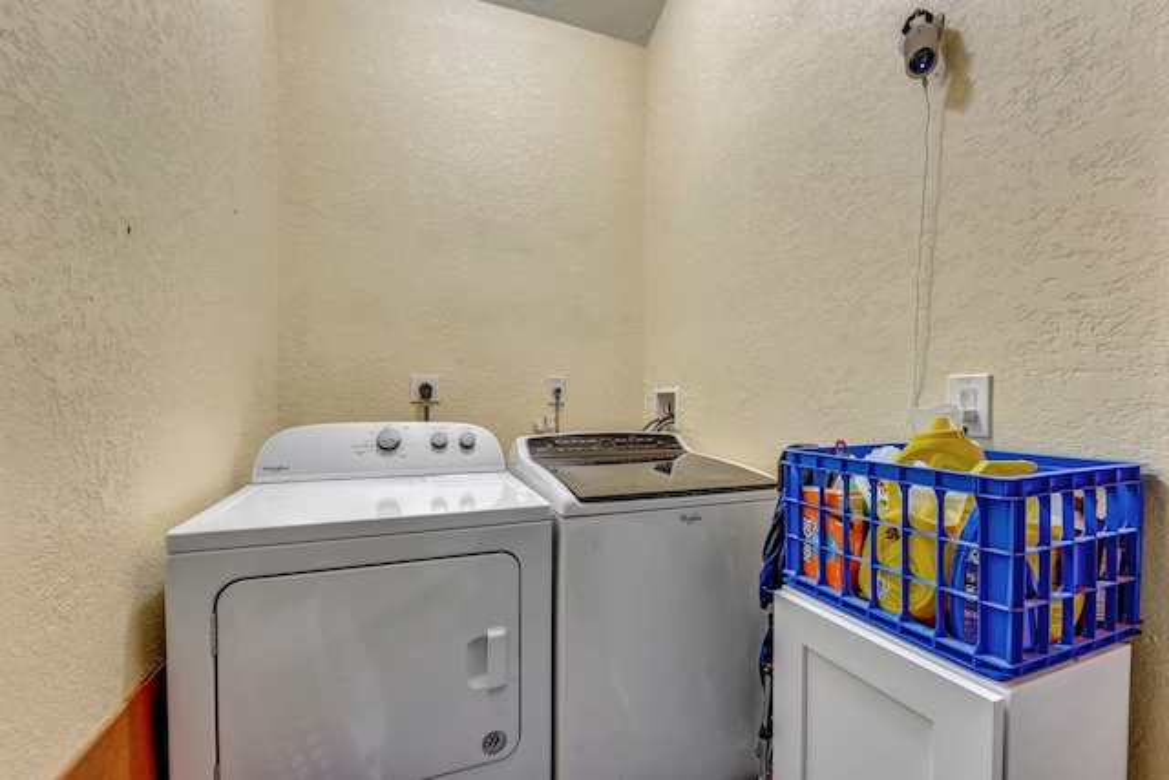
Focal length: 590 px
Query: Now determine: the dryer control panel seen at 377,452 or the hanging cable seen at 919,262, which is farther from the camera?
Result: Probably the dryer control panel.
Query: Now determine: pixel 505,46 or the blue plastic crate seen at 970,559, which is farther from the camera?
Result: Probably pixel 505,46.
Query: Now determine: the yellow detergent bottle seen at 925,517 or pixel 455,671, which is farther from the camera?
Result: Probably pixel 455,671.
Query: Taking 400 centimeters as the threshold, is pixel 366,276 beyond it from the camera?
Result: No.
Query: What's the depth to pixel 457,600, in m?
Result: Pixel 457,600 sits about 1.076 meters away.
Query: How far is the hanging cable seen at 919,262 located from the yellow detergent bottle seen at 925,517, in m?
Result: They're about 0.544 meters apart.
